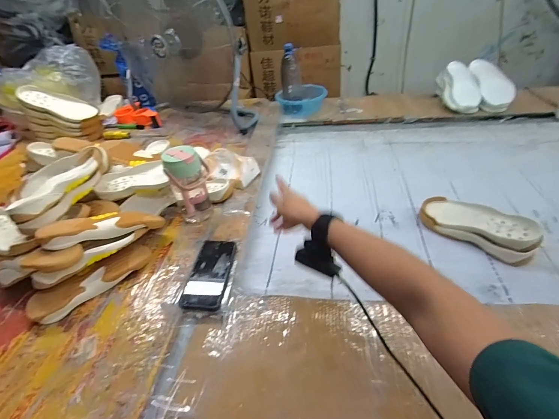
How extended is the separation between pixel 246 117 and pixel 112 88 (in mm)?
1452

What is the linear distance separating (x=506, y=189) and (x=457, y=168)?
5.76 inches

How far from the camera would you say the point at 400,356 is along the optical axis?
45.3 cm

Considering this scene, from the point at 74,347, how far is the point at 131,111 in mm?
1058

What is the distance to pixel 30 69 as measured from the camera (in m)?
1.24

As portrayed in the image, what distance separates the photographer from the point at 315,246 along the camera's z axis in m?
0.44

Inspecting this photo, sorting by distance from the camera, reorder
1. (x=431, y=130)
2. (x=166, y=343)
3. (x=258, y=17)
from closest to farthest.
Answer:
(x=166, y=343) < (x=431, y=130) < (x=258, y=17)

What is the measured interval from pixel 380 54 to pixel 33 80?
219.0 cm

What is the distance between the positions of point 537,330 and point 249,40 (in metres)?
2.16

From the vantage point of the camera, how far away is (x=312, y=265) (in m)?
0.44

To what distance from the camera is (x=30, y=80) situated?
1152 millimetres

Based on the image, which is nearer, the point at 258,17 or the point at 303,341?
the point at 303,341

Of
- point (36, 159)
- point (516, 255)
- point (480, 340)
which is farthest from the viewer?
point (36, 159)

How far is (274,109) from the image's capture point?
1262 millimetres

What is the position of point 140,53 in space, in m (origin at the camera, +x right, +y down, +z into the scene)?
(-0.590, -0.666, 1.241)

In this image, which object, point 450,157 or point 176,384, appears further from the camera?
point 450,157

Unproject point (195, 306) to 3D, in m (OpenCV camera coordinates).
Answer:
(-0.157, 0.181, 0.546)

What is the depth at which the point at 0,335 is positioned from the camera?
21.47 inches

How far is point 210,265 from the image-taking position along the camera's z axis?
611 mm

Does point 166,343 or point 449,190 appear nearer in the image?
point 166,343

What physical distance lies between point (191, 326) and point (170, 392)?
106mm

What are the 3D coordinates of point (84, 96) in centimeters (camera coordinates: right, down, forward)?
(-85.9, -49.8, 128.7)

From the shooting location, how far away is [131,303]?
1.895ft
